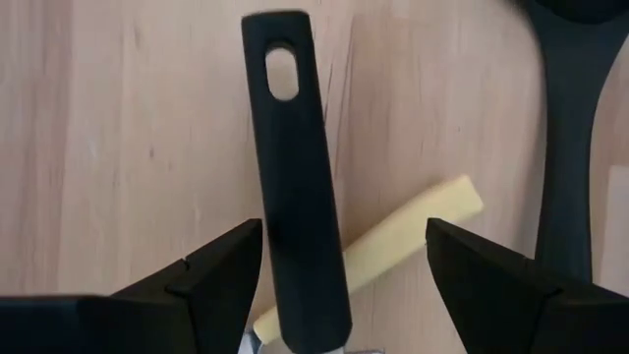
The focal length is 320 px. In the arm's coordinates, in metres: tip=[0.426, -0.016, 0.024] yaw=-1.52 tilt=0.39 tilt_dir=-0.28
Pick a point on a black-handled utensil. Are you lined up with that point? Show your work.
Black-handled utensil: at (291, 146)
Spot straight below the gripper: (344, 234)
Gap right in the image ≈ -0.019 m
Gap up in the image ≈ 0.030 m
Image right, in the arm's axes = (cos(yaw), sin(yaw)) = (cos(-1.52), sin(-1.52)) = (0.051, -0.999)
Image up, in the arm's axes = (-sin(yaw), cos(yaw)) = (0.999, 0.051)
Move = gap right * image right + gap up * image up = -0.019 * (0.051, -0.999) + 0.030 * (0.999, 0.051) = (0.029, 0.021) m
Target = tip + move = (0.426, -0.016) + (0.029, 0.021) = (0.455, 0.005) m
Length of the move = sqrt(0.029^2 + 0.021^2) = 0.036 m
Lined up (within 0.02 m)? 0.036 >= 0.02, so no
